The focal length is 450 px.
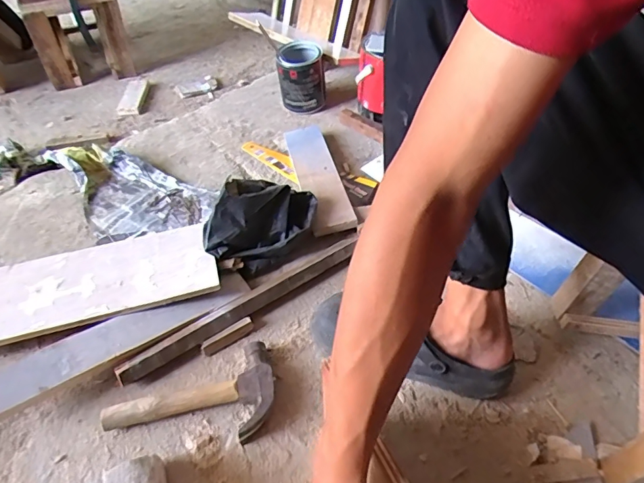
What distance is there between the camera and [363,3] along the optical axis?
111.0 cm

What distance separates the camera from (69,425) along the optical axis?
1.890 ft

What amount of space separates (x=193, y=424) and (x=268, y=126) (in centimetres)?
68.9

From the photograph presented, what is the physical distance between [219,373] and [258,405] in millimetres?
89

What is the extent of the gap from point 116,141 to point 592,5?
99.8cm

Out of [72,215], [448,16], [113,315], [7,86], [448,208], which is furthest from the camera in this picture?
[7,86]

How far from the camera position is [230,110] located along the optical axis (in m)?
1.086

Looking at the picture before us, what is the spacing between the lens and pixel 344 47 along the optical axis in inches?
45.67

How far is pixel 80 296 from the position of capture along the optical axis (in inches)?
26.13

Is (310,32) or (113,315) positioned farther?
(310,32)

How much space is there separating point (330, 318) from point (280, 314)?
11.1 centimetres

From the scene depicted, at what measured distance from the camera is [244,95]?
3.734 feet

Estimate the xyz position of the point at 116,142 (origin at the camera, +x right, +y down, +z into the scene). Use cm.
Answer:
(-46.1, -22.2, 100.8)

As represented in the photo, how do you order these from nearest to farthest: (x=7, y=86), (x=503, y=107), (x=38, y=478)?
(x=503, y=107) < (x=38, y=478) < (x=7, y=86)

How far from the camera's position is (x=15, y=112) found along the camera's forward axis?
110.7 centimetres

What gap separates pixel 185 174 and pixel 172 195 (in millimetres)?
74

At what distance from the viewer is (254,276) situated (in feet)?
2.421

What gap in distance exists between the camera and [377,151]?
99.1 cm

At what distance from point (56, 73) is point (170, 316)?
85.2 centimetres

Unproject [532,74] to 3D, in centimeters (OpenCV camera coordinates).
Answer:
(11.3, -9.0, 24.1)

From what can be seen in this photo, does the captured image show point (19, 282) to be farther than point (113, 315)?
Yes

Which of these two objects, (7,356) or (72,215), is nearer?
(7,356)

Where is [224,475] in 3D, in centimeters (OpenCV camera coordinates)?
(-11.7, 28.2, 54.2)
